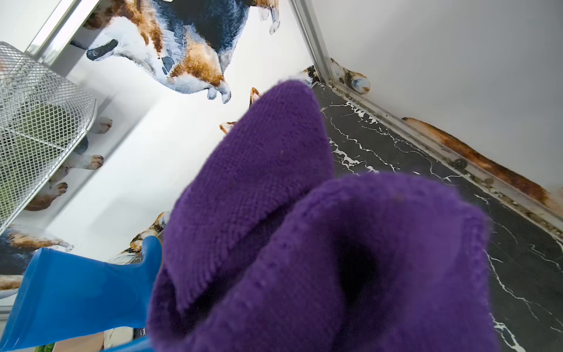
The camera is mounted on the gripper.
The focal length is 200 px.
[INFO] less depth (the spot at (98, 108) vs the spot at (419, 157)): spot at (419, 157)
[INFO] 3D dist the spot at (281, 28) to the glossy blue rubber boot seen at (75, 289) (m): 0.69
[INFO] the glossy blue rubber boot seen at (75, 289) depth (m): 0.40
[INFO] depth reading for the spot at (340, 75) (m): 0.54
